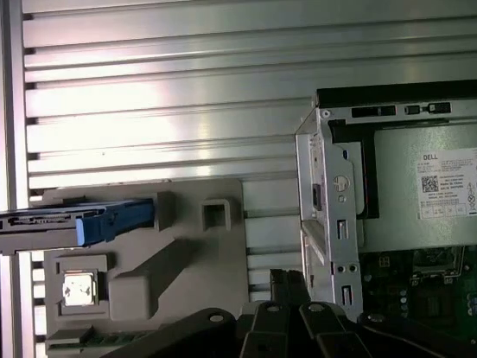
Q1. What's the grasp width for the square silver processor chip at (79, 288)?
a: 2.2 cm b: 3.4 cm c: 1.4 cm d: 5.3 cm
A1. b: 3.4 cm

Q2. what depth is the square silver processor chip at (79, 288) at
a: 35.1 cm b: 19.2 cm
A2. a: 35.1 cm

